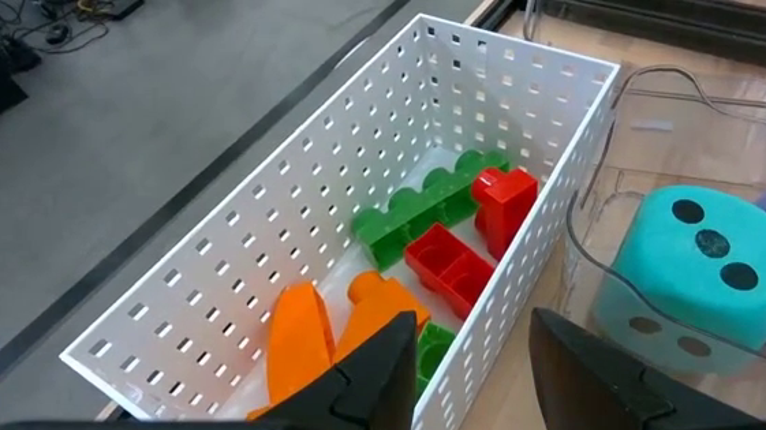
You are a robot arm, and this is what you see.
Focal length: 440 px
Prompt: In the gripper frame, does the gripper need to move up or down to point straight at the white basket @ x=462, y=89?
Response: up

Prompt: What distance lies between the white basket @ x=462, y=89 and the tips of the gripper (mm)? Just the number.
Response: 262

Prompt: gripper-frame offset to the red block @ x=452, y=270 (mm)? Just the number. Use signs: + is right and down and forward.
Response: [-1, 53, 163]

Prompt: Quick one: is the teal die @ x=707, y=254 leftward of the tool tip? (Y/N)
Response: N

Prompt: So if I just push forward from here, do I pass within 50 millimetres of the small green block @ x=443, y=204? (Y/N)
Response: Y

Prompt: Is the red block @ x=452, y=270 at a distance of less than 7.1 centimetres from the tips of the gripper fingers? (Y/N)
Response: N

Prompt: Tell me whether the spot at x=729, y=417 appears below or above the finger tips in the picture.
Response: below

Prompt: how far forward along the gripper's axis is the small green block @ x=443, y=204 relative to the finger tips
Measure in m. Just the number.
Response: 0.219

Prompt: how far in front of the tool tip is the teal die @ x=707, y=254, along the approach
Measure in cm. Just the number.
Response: 11.7

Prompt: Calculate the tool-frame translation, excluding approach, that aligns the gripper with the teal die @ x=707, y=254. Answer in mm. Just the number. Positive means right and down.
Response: [130, 24]

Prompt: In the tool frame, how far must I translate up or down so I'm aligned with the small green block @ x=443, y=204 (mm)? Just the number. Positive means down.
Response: 24

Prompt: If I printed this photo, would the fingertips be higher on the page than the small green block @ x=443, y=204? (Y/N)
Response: N

